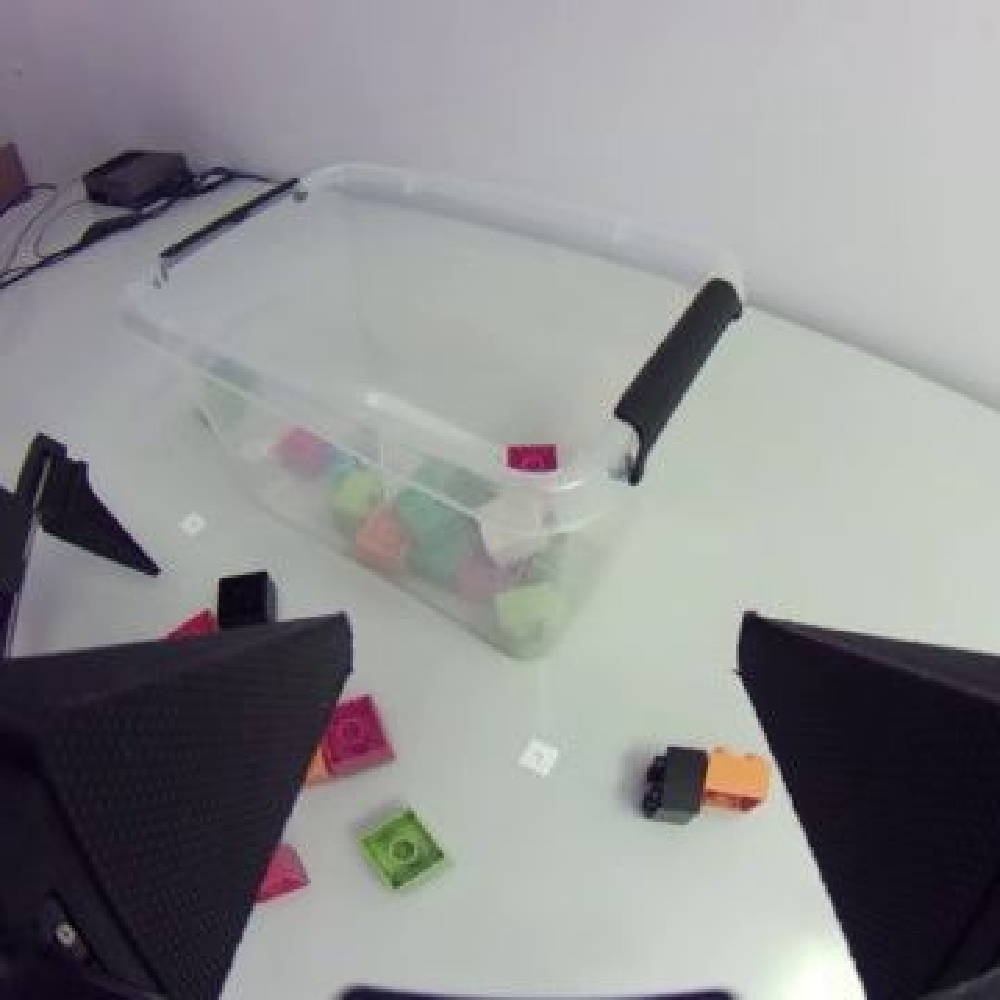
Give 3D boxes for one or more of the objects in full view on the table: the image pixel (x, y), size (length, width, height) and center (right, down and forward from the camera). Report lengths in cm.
black toy brick: [673, 793], [3.3, 2.5, 3.2], [7.9, 14.1, 27.1] cm

